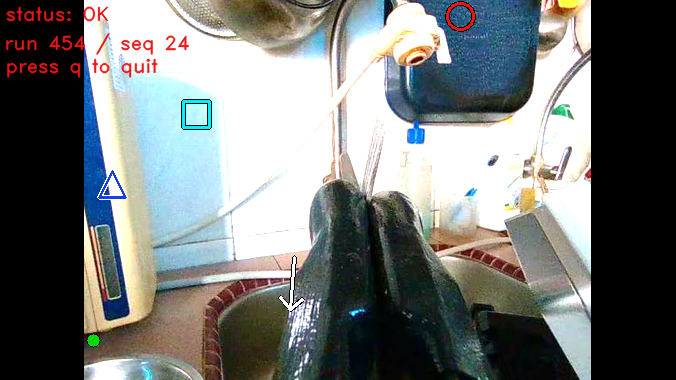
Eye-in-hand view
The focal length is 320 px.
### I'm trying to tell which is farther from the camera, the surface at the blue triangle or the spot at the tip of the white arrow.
the surface at the blue triangle

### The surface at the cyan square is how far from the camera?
43.9 centimeters

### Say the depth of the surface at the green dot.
29.6 centimeters

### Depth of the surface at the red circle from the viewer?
48.8 centimeters

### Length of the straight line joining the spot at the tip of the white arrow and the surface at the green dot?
34.5 centimeters

